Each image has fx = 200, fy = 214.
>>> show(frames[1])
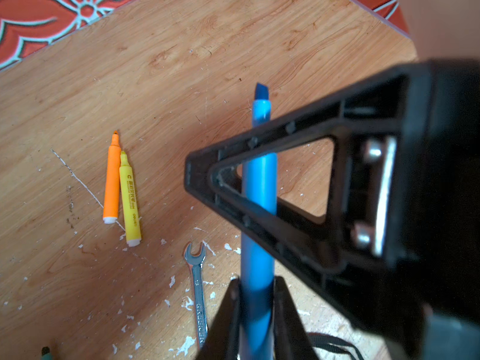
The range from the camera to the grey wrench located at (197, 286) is 240 mm.
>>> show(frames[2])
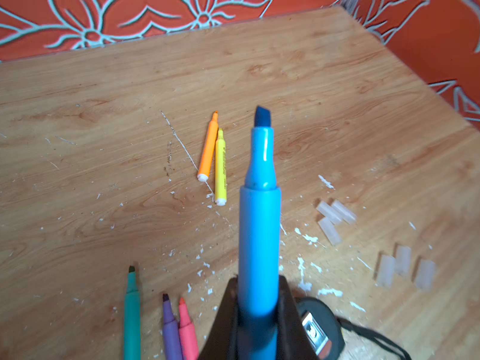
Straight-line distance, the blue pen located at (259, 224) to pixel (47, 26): 542 mm.
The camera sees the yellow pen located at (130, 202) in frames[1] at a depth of 264 mm.
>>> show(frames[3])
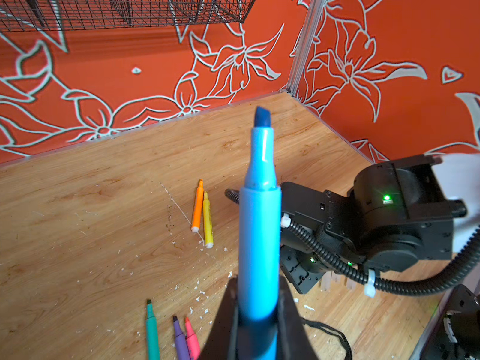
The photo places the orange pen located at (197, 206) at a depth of 443 mm.
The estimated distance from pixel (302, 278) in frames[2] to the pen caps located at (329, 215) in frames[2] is 88 mm.
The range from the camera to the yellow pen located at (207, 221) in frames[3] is 422 mm.
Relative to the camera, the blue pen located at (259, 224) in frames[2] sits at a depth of 67 mm.
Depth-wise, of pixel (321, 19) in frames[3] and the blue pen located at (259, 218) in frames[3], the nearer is the blue pen located at (259, 218) in frames[3].
